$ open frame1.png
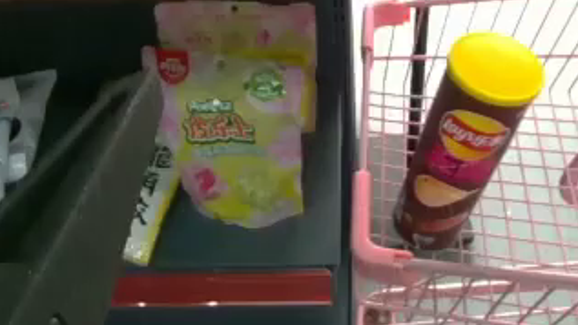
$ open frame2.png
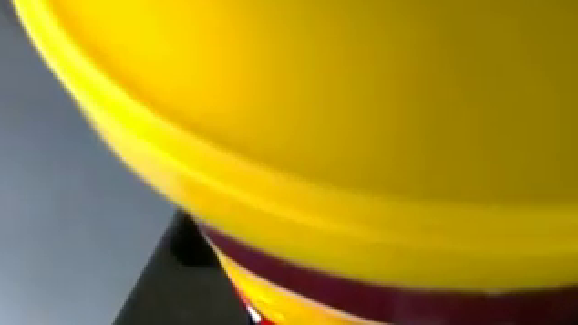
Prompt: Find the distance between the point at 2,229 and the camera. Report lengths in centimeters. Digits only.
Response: 27.9

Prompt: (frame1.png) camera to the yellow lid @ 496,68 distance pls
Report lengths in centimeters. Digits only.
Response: 40.5

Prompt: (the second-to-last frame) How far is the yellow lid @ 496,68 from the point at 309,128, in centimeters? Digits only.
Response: 34.3

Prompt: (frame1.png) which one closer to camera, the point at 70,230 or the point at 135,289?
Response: point at 70,230

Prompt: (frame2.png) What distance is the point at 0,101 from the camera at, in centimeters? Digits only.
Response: 31.1

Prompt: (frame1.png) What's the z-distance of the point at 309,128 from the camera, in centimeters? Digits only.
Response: 72.5

